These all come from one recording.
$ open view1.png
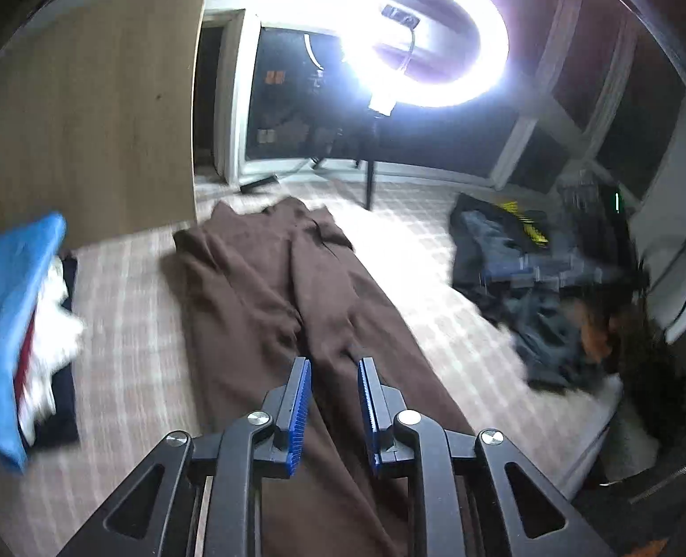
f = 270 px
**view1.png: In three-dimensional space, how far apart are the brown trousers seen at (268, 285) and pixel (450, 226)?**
~34.7 centimeters

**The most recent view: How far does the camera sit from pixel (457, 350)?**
~29.5 centimeters

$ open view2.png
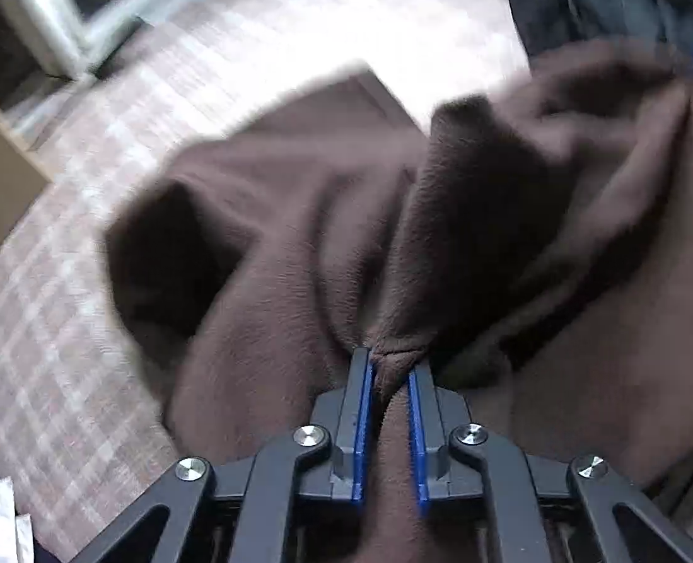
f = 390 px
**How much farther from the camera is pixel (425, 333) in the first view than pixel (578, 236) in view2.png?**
17.4 centimeters

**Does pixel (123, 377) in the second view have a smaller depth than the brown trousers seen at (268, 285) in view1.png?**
yes

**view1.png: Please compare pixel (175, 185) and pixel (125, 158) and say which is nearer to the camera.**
pixel (125, 158)

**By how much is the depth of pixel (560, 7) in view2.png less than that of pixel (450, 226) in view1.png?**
22.2 centimeters

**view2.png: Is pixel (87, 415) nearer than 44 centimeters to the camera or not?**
yes

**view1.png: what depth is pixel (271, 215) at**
~34.0 centimeters

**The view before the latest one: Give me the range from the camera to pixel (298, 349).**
~22.6 centimeters

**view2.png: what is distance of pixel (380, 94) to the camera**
~23.2 centimeters

